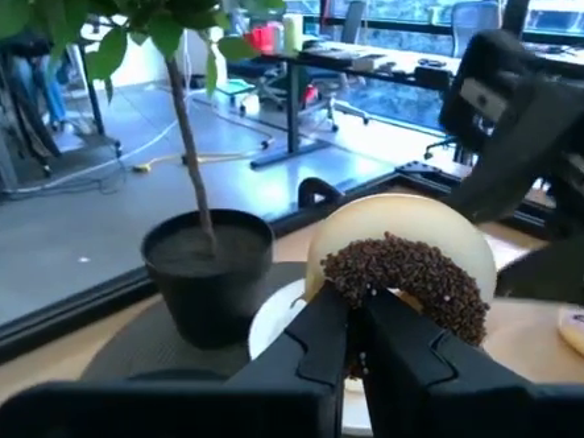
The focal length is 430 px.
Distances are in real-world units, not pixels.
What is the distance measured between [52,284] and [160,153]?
1.939 meters

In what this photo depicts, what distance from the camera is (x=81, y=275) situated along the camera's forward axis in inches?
90.00

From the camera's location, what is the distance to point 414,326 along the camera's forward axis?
0.251ft

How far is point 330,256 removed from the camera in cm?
10.1

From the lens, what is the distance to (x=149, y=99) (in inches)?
211.47

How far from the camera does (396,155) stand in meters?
4.052

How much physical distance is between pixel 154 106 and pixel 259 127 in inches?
54.79

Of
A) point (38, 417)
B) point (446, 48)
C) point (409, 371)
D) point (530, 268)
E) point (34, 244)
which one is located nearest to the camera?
point (38, 417)

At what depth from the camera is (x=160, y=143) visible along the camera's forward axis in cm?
421.2

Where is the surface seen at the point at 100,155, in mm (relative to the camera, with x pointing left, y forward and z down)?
(1710, 3879, -572)

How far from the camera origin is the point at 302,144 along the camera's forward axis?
14.056 ft

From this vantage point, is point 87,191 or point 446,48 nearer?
point 87,191

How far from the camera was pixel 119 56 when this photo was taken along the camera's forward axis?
0.263 metres

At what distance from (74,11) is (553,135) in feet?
0.814

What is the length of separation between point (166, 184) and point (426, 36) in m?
2.717

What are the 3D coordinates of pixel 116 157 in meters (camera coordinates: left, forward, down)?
(1.543, 3.816, -0.539)

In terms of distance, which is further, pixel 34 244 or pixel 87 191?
pixel 87 191

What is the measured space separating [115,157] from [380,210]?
13.338 ft

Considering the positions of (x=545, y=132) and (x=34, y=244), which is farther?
(x=34, y=244)

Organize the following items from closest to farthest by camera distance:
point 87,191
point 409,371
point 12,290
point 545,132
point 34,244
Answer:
point 409,371, point 545,132, point 12,290, point 34,244, point 87,191

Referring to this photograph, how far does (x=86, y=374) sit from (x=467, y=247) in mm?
382

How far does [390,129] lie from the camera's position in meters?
4.788

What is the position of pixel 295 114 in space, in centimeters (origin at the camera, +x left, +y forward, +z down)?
(-4.1, 403.0, -98.3)
